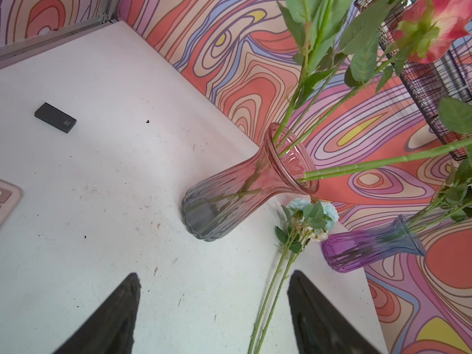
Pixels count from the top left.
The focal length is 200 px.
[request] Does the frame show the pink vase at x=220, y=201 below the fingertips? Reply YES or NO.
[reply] NO.
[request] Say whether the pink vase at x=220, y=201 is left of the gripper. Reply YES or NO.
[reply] NO.
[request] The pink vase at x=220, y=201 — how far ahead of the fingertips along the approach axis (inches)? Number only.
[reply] 7.7
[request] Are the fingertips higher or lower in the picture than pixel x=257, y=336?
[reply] Higher.
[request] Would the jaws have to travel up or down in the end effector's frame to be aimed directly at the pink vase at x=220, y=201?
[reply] down
